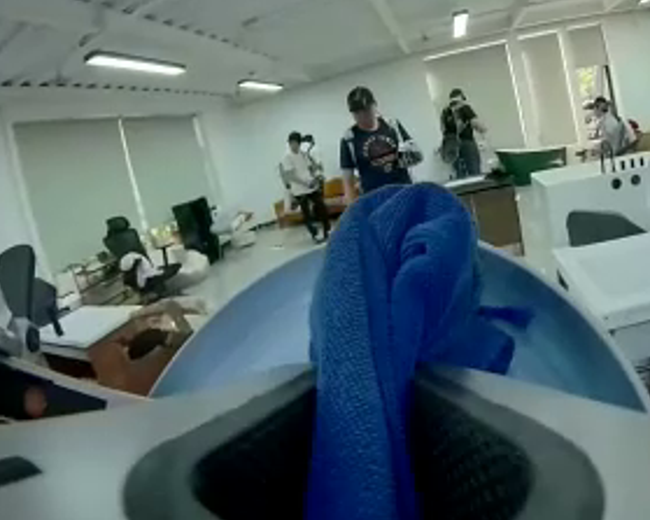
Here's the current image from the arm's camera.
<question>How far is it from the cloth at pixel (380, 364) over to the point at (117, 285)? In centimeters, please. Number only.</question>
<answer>471.7</answer>
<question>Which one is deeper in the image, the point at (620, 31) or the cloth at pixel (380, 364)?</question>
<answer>point at (620, 31)</answer>
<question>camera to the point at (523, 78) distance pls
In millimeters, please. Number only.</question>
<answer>4162</answer>
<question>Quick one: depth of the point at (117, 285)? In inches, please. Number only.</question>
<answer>160.2</answer>
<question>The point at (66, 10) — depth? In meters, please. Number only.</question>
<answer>1.927</answer>
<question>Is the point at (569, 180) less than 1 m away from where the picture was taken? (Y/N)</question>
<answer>N</answer>
